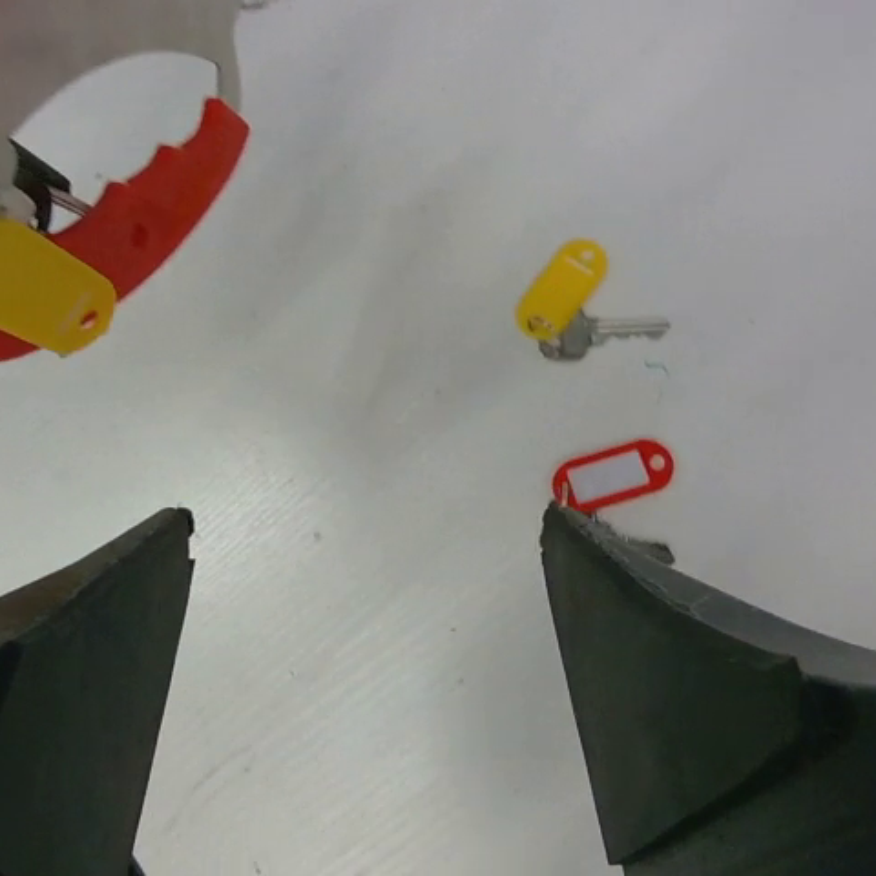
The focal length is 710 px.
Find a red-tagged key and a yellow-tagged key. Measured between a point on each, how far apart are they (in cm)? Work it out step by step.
Red-tagged key: at (614, 475), depth ~ 28.8 cm
Yellow-tagged key: at (13, 281), depth ~ 14.5 cm
Difference across the image ~ 17.7 cm
Depth difference = 28.8 - 14.5 = 14.3 cm
Total distance = sqrt(difference across the image**2 + depth difference**2) = sqrt(17.7**2 + 14.3**2) = 22.8 cm
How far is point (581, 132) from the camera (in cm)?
31.3
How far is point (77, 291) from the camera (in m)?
0.156
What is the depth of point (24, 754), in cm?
7.8
